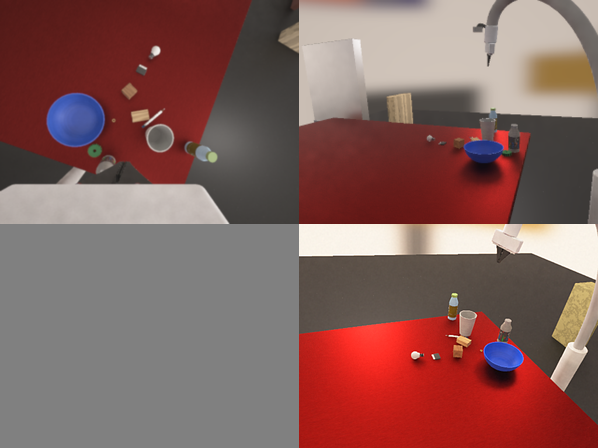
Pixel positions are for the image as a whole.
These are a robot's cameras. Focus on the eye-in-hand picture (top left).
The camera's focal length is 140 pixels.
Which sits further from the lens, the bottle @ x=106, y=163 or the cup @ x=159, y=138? The cup
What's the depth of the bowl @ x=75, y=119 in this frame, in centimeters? 49.6 cm
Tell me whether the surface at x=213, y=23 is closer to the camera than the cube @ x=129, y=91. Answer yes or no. No
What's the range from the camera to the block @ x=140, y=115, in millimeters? 519 mm
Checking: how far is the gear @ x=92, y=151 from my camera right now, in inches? 19.4 in
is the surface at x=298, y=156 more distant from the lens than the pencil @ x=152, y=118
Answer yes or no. Yes
